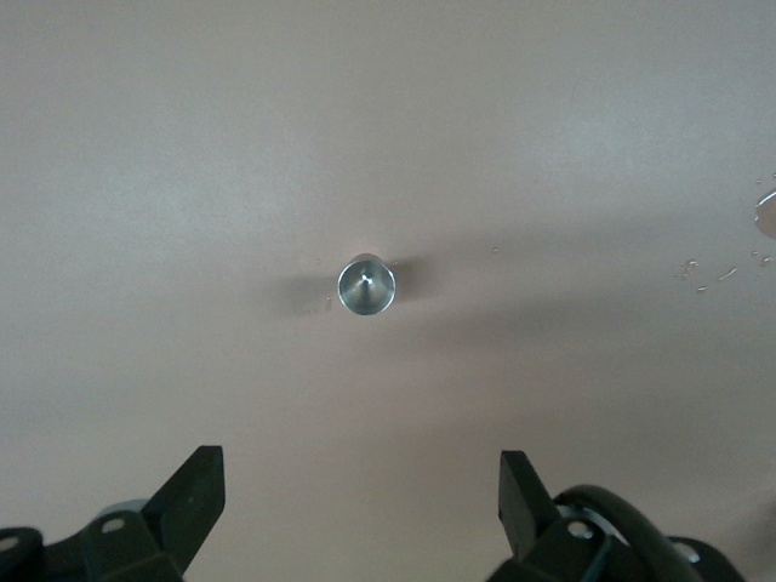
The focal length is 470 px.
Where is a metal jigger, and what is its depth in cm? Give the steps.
Location: (367, 281)
Endpoints: (367, 255), (367, 314)
Span in pixels = 314 − 255 = 59 px
Physical span ≈ 5.1 cm
Distance from the camera = focal length × physical span ÷ span in pixels = 470 × 5.1 ÷ 59 = 40.6 cm
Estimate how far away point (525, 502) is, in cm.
12.0
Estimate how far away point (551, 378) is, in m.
0.543
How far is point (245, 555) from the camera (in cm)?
55.1
